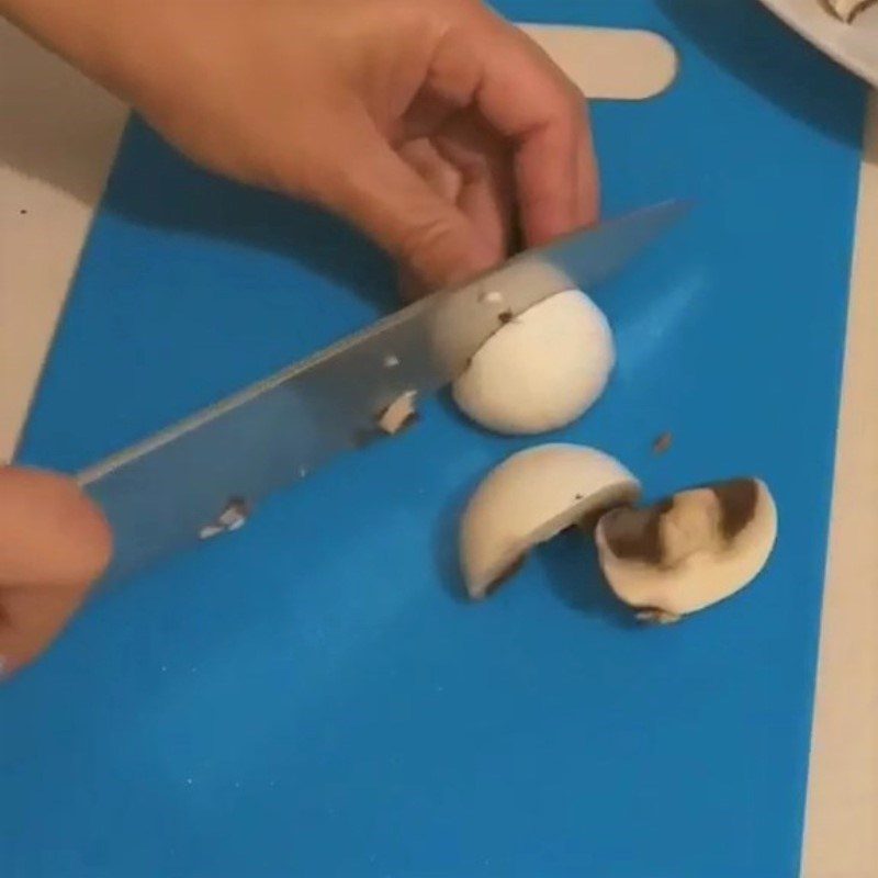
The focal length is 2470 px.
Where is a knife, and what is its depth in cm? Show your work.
Location: (333, 400)
Edge pixels: (113, 527), (679, 202)
Size in the image = √((679 − 113)² + (527 − 202)²) = 653 px
True size ≈ 18.4 cm
Distance = focal length × true size ÷ size in the image = 2470 × 18.4 ÷ 653 = 69.6 cm
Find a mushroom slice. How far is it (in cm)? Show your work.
Location: (687, 547)
Edge pixels: (608, 577), (775, 514)
Size in the image = √((775 − 608)² + (577 − 514)²) = 178 px
True size ≈ 4.9 cm
Distance = focal length × true size ÷ size in the image = 2470 × 4.9 ÷ 178 = 68.0 cm
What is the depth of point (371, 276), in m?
0.76
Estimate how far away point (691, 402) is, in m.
0.73
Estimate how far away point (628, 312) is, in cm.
74.9
